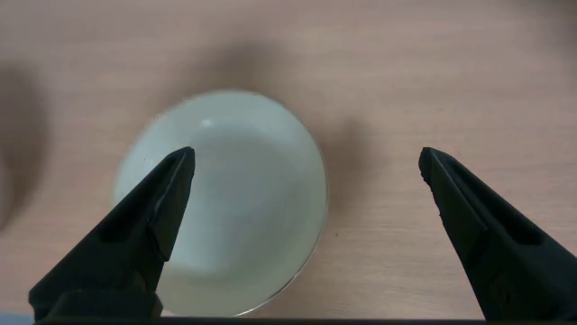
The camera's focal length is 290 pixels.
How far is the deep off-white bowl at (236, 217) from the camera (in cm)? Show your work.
Actual size ≈ 15.6 cm
Endpoints: (182, 103), (273, 295)
Apparent size = √((273 − 182)² + (295 − 103)²) = 212 px
Distance = focal length × actual size / apparent size = 290 × 15.6 / 212 = 21.3 cm
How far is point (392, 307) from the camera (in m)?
0.175
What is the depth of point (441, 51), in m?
0.242
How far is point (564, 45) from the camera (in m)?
0.225
